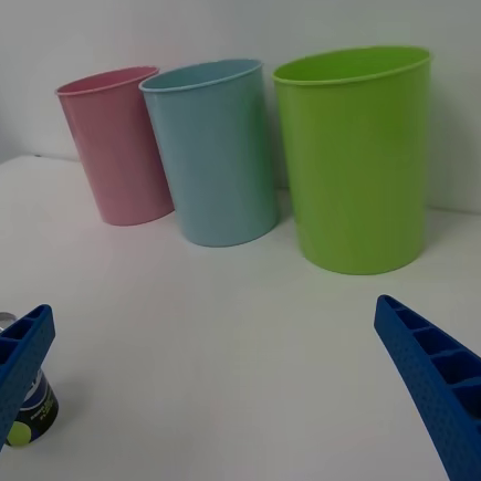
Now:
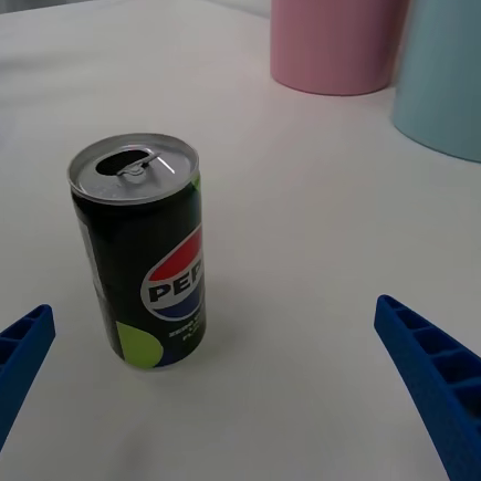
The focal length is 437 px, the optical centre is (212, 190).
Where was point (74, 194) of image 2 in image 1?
out of view
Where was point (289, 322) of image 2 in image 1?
[107, 388]
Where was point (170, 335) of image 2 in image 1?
[31, 418]
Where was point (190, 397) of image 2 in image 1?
[52, 450]
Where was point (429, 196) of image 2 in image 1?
[196, 281]
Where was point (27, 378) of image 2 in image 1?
on the gripper
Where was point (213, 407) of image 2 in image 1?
[65, 449]
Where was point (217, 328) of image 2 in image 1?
[66, 407]
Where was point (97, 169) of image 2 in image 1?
out of view
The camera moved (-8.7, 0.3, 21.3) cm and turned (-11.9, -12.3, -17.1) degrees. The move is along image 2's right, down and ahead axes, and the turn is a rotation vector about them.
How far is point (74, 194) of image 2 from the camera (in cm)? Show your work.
Same point in image 1: out of view, so can't triangulate
Depth by eye ≈ 16.3 cm
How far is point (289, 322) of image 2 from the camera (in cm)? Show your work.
Same point in image 1: (107, 388)
Lens distortion: small
With the camera's turn undone = (107, 388) rotated by (11.9, 12.3, 17.1) degrees = (170, 261)
Parallax in x = 170 − 289 = -119 px
Pixels from centre = 170 − 212 = -42 px
Depth = (focal length × move right − pixels from centre × move ahead) ÷ parallax = (437 × (-8.7) − (-42) × 21.3) ÷ (-119) = (-3801.9 − (-894.6)) ÷ (-119) = -2907.3 ÷ (-119) = 24.4 cm
